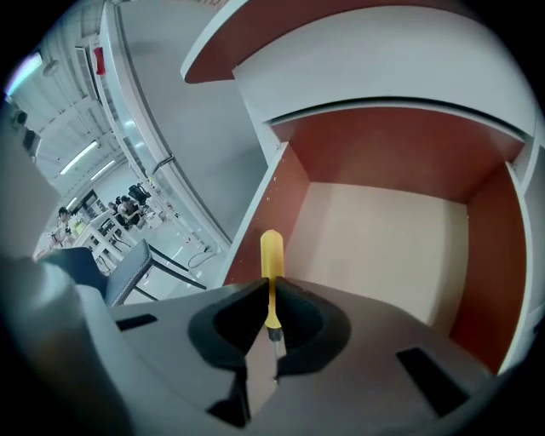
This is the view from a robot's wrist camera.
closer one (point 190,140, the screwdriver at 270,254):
The screwdriver at 270,254
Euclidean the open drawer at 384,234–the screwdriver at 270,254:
17 centimetres
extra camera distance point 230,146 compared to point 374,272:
36 centimetres
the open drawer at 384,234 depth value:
15 centimetres
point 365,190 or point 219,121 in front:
Point 365,190
